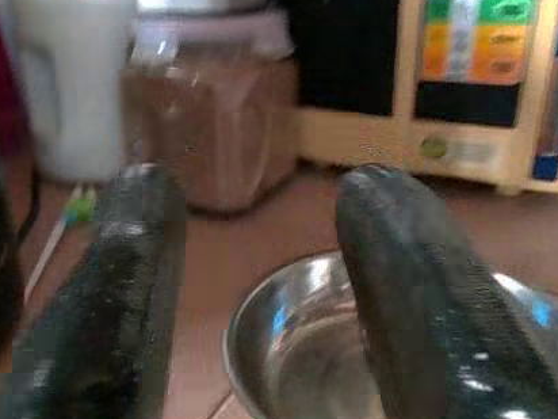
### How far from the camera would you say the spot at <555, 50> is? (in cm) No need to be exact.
37

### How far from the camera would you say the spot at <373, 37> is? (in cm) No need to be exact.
41

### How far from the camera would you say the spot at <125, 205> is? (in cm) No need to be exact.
9

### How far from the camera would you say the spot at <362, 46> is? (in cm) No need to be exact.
42

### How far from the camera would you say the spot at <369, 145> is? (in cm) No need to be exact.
44

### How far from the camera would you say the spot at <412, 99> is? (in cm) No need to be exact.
42

